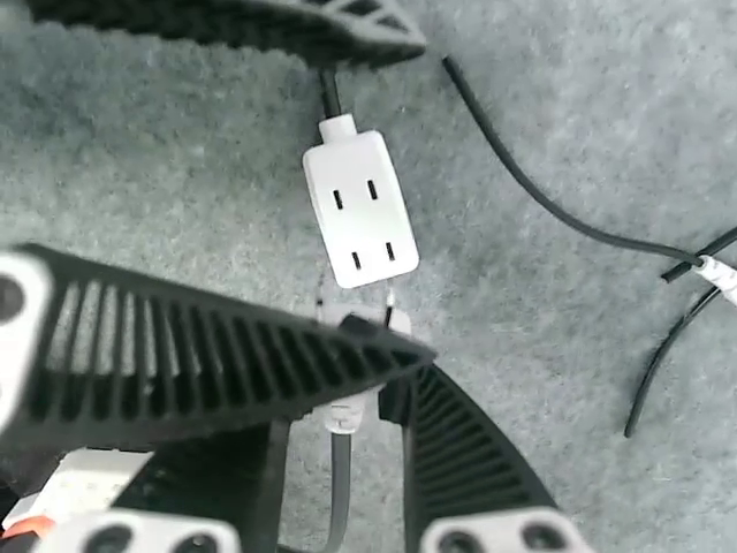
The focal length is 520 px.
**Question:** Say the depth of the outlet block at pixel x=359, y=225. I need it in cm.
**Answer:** It's about 17.6 centimeters away.

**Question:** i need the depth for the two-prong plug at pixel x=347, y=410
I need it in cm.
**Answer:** Close to 11.9 centimeters.

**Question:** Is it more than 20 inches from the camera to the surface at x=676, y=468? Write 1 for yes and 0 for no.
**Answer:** 0

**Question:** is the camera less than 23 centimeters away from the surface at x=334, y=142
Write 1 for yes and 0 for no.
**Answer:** 1

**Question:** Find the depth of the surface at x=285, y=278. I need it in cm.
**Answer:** That's 20.4 centimeters.

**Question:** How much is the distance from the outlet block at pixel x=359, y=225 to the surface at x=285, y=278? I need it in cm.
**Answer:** 4.5 centimeters

